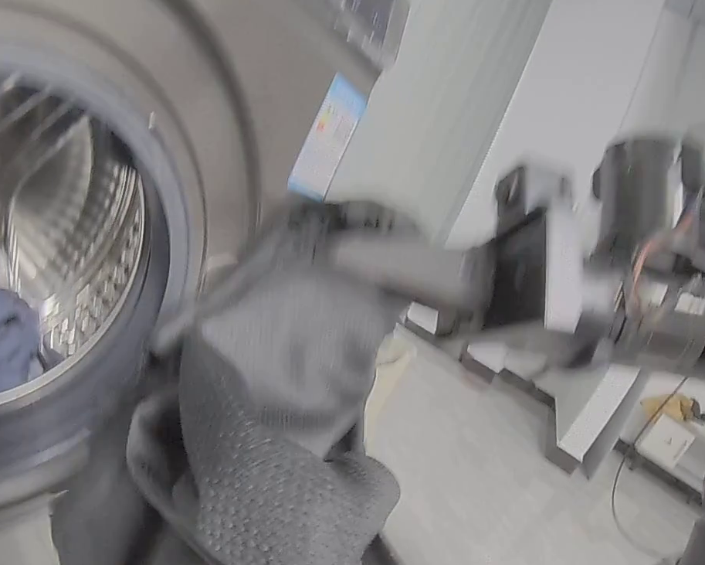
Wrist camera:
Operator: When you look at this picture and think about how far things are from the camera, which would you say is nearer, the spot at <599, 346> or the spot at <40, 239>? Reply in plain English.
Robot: the spot at <599, 346>
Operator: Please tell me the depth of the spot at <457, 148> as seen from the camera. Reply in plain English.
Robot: Roughly 80.2 inches from the viewpoint.
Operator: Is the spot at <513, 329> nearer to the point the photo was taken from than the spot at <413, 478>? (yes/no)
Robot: yes
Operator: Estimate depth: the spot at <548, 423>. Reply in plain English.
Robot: About 85.5 inches from the camera.
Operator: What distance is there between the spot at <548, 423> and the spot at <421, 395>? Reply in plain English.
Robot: Just about 40.0 inches.
